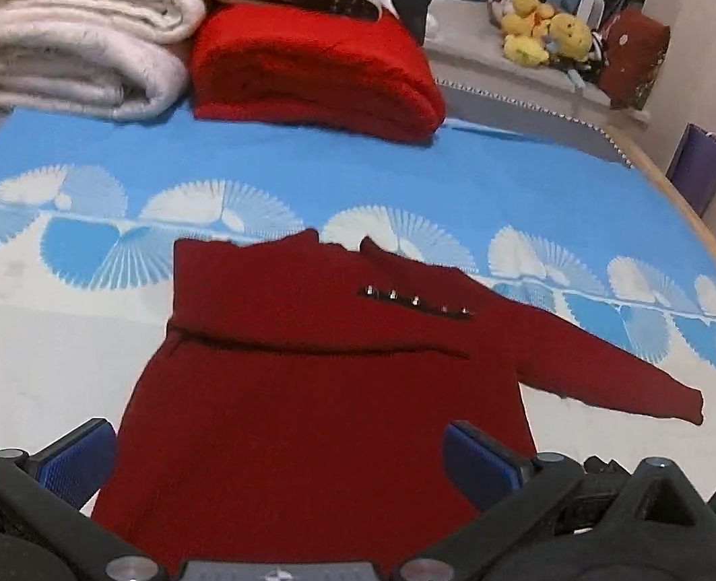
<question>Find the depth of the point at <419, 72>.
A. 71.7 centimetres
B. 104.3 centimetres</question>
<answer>B.</answer>
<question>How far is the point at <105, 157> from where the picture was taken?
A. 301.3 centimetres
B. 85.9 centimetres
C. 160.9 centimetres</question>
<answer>B.</answer>
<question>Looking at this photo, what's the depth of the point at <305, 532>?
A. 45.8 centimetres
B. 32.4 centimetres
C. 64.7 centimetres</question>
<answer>A.</answer>
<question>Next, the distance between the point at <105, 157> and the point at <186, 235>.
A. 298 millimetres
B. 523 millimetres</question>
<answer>A.</answer>
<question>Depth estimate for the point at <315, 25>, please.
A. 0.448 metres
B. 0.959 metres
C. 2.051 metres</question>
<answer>B.</answer>
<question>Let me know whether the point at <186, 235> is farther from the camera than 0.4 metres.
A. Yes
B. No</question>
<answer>A.</answer>
